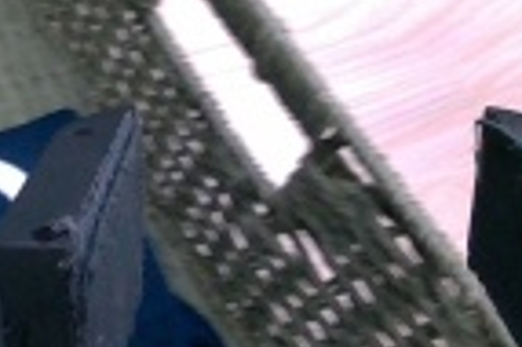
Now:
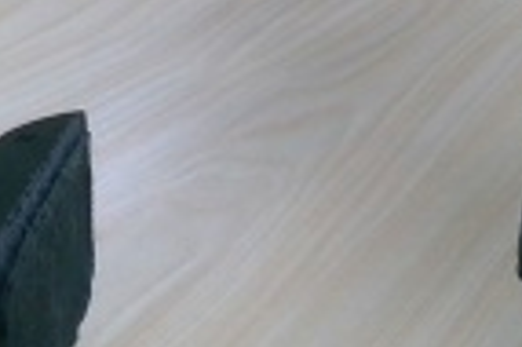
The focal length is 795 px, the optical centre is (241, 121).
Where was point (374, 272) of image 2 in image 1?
out of view
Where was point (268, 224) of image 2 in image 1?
out of view
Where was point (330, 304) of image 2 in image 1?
out of view
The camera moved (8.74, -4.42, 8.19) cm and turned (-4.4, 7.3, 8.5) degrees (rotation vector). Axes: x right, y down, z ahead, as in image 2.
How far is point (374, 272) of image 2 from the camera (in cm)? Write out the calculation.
Same point in image 1: out of view, so can't triangulate
Estimated depth: about 34.4 cm
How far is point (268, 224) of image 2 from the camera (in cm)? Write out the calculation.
Same point in image 1: out of view, so can't triangulate
Estimated depth: about 33.9 cm
